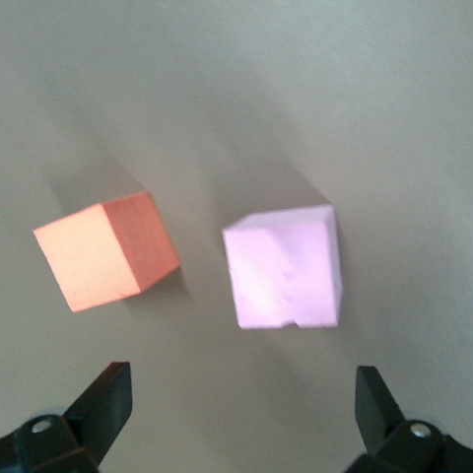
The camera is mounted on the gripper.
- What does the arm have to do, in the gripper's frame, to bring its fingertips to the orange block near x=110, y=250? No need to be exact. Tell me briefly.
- The fingertips need to go 9 centimeters to the left, 5 centimeters up and 8 centimeters forward.
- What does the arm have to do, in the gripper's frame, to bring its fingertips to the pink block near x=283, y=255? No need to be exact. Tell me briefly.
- The fingertips need to go 2 centimeters to the right, 5 centimeters up and 6 centimeters forward.
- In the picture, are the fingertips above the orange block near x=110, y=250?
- No.
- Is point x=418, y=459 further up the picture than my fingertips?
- No.
